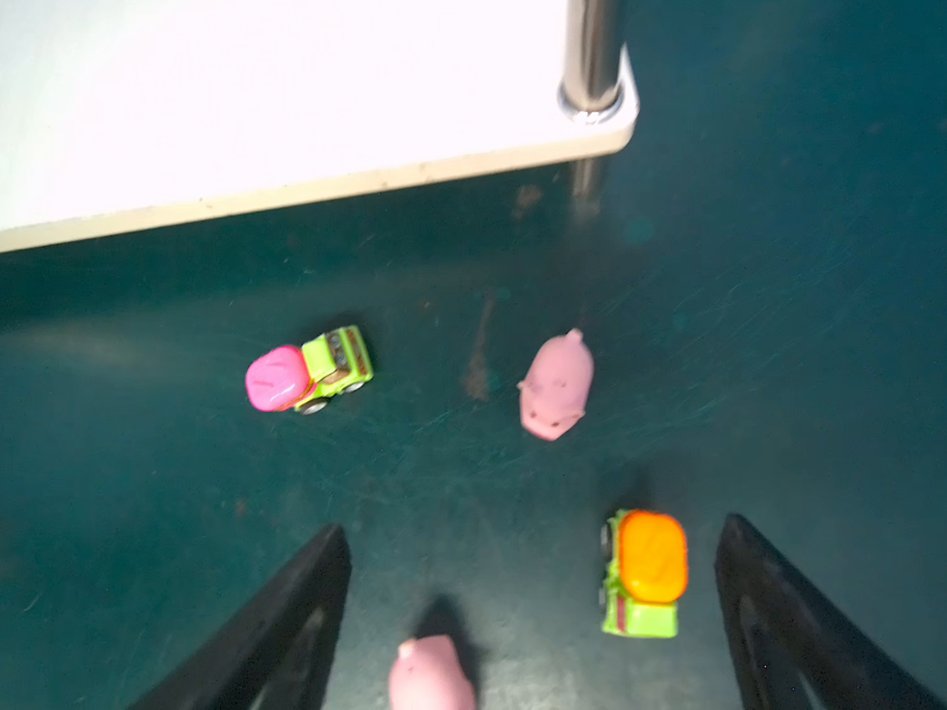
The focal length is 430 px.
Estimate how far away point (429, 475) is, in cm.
21.8
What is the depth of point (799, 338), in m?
0.22
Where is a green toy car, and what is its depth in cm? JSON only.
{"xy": [643, 540], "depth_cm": 17.2}
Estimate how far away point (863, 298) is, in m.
0.23
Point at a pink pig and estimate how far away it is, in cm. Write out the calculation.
Pixel: (554, 387)
Opposite edges: (531, 432), (584, 344)
Apparent size = √((584 - 531)² + (432 - 344)²) = 103 px
Physical size ≈ 4.7 cm
Depth = focal length × physical size / apparent size = 430 × 4.7 / 103 = 19.6 cm
